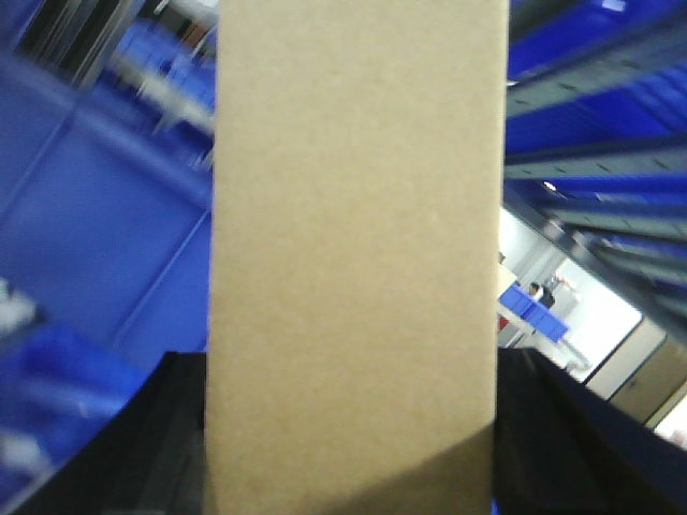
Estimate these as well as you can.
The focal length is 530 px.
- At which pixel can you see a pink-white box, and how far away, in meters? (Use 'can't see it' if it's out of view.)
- can't see it
- How far is the surface at (423,376) located from the surface at (514,372)?
- about 0.020 meters
